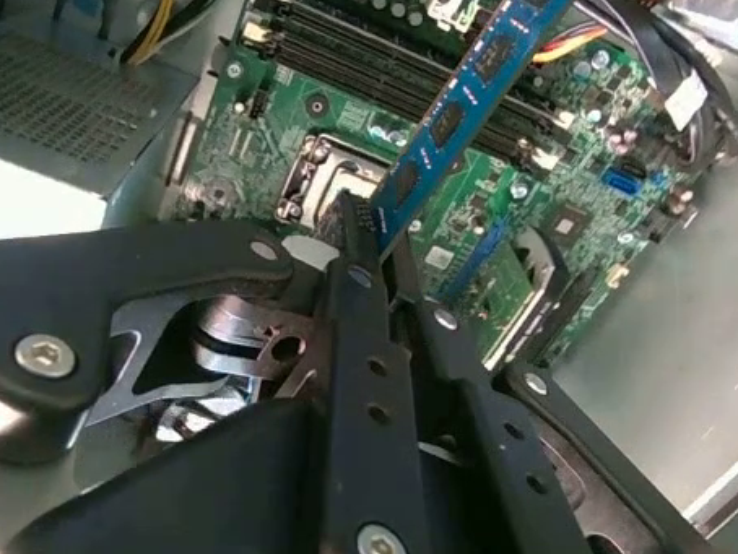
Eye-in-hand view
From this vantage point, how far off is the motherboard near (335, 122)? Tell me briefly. The motherboard near (335, 122) is at a depth of 0.322 meters.
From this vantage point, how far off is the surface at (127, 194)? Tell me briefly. The surface at (127, 194) is at a depth of 0.221 meters.
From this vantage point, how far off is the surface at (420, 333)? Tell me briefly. The surface at (420, 333) is at a depth of 0.124 meters.
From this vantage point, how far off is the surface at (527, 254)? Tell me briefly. The surface at (527, 254) is at a depth of 0.317 meters.
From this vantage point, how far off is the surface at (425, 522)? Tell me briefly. The surface at (425, 522) is at a depth of 0.072 meters.
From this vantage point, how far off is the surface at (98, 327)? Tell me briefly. The surface at (98, 327) is at a depth of 0.080 meters.
